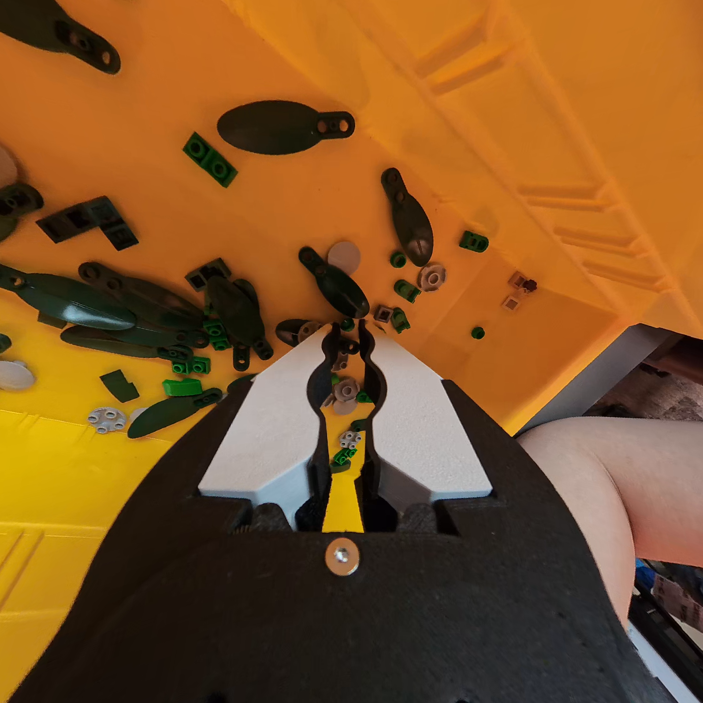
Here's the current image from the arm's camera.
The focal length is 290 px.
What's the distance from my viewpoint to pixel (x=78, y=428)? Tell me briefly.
Estimated at 14.6 cm.
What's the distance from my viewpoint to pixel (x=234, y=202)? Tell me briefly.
Estimated at 11.6 cm.
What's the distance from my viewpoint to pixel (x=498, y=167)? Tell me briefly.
Estimated at 8.8 cm.
